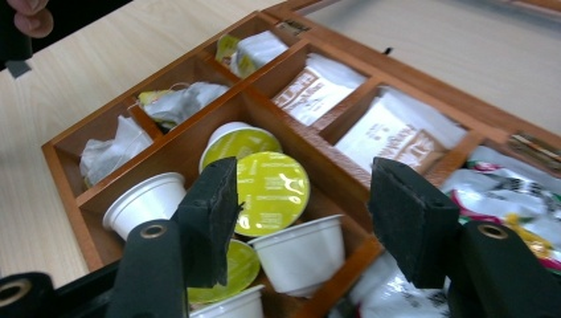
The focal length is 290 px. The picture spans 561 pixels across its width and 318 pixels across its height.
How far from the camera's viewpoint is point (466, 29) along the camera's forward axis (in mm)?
261

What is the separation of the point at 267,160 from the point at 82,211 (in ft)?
0.35

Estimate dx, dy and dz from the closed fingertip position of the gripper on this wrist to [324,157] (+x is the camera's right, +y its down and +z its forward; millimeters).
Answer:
(15, -7, 41)

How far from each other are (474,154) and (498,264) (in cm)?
11.0

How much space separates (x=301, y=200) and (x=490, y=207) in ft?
0.29

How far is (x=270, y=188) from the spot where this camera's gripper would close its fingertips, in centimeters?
5.0

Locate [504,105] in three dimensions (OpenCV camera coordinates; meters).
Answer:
(0.166, -0.039, 0.211)

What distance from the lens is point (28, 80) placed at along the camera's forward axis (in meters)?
0.34

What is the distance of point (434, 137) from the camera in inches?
6.35

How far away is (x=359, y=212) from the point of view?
0.527 feet

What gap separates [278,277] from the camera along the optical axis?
13.4 cm

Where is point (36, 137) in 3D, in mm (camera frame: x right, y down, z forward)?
(-237, -21, 277)

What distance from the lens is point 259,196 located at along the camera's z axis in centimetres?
15.7

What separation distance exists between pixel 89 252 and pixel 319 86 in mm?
168

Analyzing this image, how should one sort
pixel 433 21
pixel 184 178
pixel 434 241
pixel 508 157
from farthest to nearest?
1. pixel 433 21
2. pixel 184 178
3. pixel 508 157
4. pixel 434 241

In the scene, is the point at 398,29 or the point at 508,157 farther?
the point at 398,29

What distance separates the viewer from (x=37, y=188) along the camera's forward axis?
24.1cm

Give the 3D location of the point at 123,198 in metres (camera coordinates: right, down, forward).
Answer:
(-0.085, 0.022, 0.156)

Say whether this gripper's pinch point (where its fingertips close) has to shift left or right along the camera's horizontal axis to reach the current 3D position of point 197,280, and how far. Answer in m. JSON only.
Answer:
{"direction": "left", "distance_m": 0.030}

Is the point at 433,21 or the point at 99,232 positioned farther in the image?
the point at 433,21

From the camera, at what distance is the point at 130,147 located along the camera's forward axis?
19.6 centimetres

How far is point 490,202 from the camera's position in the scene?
13.1 centimetres

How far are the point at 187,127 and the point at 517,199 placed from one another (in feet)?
0.58

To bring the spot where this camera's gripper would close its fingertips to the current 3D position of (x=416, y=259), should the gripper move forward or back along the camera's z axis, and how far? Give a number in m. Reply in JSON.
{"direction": "back", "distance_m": 0.043}

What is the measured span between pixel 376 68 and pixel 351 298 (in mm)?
136

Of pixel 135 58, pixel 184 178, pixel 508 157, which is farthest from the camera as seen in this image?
pixel 135 58

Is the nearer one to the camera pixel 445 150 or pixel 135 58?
pixel 445 150
